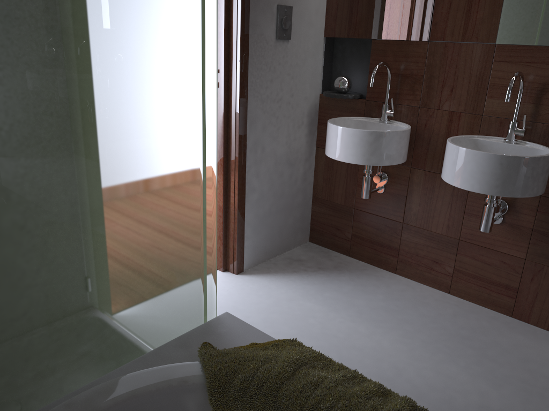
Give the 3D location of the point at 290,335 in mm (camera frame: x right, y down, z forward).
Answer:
(71, 584, 2125)

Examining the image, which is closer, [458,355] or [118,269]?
[118,269]

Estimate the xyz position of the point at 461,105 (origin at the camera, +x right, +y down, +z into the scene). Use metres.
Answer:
(0.90, -0.48, 2.28)

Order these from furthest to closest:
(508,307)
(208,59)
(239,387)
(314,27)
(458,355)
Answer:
(314,27) > (508,307) > (458,355) > (208,59) > (239,387)

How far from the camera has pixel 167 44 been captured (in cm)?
109

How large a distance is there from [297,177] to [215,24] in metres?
1.72

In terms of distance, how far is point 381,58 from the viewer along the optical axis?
2497 millimetres

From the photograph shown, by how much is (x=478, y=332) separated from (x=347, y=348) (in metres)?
0.65

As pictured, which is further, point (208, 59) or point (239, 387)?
point (208, 59)

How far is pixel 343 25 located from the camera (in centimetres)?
260

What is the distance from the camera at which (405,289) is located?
8.45 feet

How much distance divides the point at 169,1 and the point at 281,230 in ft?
6.29

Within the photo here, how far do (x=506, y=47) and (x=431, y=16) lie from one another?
386 mm

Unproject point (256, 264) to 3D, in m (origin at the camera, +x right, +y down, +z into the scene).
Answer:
(-0.10, 0.34, 2.76)

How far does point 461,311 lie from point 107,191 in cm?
195

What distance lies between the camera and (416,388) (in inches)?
72.3

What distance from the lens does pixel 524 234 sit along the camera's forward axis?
2221 mm

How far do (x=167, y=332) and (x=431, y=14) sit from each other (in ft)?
6.24

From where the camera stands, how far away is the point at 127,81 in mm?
1035

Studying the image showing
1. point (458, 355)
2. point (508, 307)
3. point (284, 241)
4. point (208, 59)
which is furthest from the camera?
point (284, 241)

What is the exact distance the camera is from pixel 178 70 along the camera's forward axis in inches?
44.4

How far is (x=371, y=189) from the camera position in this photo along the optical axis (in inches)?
100

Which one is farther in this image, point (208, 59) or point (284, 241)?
point (284, 241)
